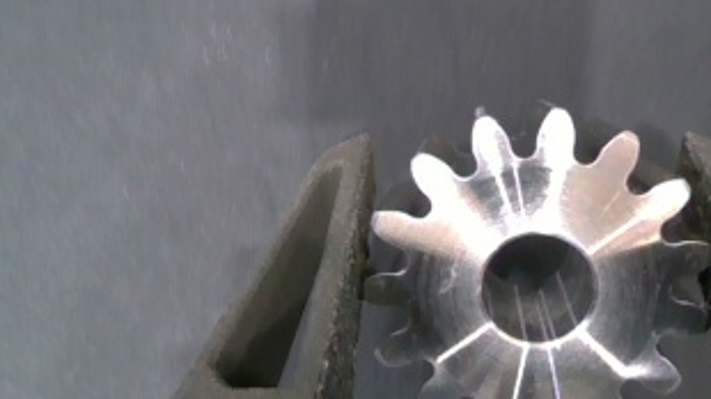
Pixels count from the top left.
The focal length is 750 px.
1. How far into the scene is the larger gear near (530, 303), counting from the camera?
approximately 10.7 centimeters
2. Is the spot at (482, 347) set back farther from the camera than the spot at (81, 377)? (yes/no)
no
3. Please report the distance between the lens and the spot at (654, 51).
approximately 14.2 centimeters
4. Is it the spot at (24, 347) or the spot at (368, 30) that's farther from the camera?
the spot at (24, 347)
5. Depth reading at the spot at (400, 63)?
approximately 14.8 centimeters
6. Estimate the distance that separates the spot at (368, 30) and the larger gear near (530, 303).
approximately 6.7 centimeters
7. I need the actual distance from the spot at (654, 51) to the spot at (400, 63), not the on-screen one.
approximately 5.1 centimeters
